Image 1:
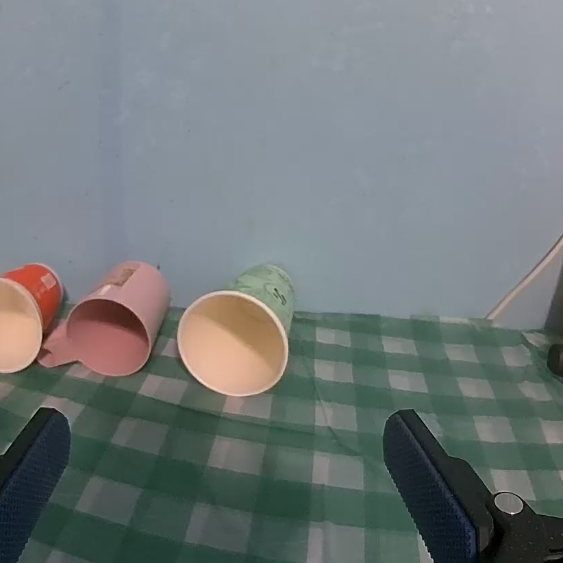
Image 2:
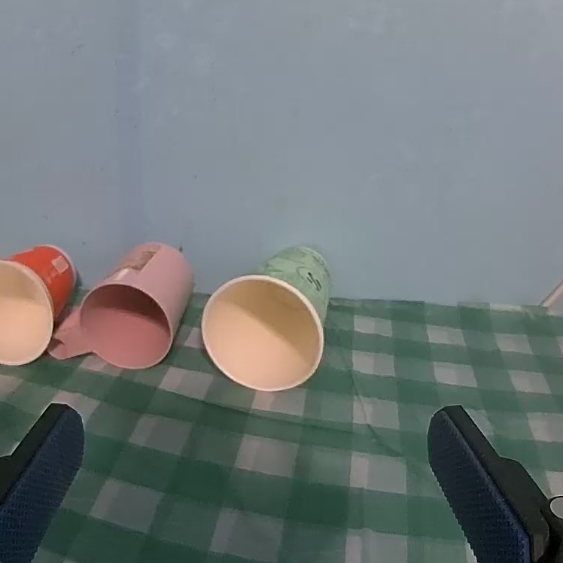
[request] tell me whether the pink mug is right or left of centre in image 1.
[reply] left
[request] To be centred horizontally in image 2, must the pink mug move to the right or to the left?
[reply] right
